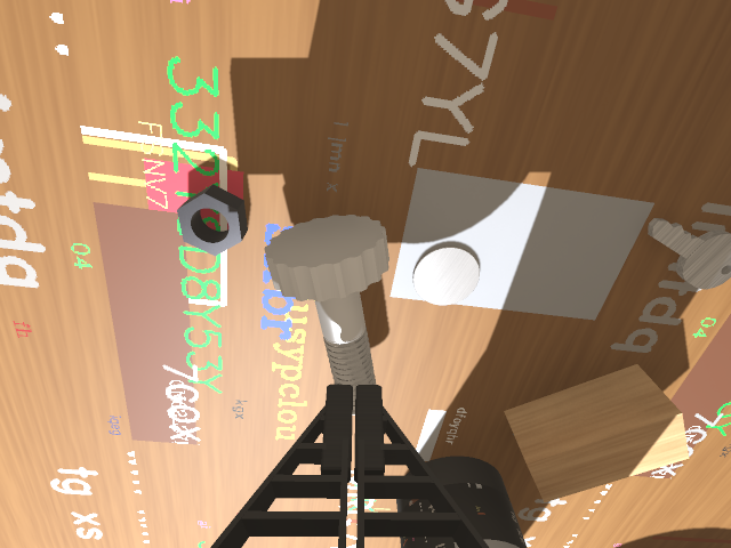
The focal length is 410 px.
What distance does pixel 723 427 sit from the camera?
20.8 cm

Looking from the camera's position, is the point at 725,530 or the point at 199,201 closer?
the point at 199,201

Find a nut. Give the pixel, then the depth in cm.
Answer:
(205, 233), 14.2 cm

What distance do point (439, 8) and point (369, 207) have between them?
6.2 centimetres

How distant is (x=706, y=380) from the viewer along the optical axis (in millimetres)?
192

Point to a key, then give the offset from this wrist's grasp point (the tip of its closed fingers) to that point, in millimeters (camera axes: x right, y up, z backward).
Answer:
[696, 252], offset (127, 45, -24)

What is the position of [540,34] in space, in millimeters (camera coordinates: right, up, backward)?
(52, 71, -122)

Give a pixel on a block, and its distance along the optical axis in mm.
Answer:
[597, 433], 169 mm

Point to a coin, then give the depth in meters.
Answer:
[446, 275], 0.157 meters

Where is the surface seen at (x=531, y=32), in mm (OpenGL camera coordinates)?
(49, 71, -121)

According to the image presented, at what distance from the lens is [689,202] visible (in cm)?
14.9

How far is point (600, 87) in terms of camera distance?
12.9 centimetres

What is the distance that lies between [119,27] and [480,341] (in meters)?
0.165

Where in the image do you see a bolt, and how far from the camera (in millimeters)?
(334, 272), 114 millimeters

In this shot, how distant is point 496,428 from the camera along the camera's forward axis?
20.2cm

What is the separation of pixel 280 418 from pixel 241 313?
60 millimetres

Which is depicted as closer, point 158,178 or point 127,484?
point 158,178

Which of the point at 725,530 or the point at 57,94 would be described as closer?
the point at 57,94

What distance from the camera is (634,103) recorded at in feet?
0.432

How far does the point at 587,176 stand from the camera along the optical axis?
0.469 ft

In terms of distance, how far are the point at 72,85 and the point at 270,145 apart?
0.060 m

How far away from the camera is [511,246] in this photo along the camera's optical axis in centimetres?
15.5
